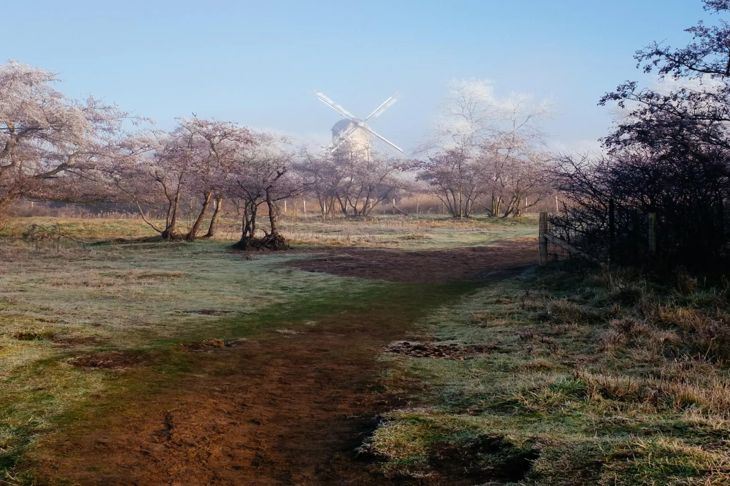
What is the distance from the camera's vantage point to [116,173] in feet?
86.3

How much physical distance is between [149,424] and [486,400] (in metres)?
2.46

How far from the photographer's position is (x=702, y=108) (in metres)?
10.1

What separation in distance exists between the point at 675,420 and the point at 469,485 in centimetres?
139

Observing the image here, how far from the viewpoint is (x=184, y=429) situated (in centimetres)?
414

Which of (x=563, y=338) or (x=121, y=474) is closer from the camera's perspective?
(x=121, y=474)

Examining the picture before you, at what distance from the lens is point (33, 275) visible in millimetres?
12738

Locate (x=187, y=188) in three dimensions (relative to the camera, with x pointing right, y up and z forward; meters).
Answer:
(-7.32, 2.27, 25.53)

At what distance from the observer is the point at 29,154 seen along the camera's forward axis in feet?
83.6

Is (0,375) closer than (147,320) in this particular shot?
Yes

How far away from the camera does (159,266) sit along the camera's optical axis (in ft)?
51.2

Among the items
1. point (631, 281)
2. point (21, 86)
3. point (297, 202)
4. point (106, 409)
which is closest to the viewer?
point (106, 409)

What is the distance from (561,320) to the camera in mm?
8433

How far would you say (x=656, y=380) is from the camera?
5.15 m

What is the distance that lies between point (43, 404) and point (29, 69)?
77.7ft

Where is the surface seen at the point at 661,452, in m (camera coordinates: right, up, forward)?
(1.40, -0.99, 2.92)

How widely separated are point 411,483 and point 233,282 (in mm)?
10357

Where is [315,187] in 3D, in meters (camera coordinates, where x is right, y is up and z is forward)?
(-3.83, 4.33, 48.31)

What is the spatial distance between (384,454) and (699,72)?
9041mm

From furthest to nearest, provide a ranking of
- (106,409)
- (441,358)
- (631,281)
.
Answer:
(631,281), (441,358), (106,409)

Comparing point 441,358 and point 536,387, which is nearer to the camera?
point 536,387

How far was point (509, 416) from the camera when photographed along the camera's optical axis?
4.24 m

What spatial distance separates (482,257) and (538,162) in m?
29.7
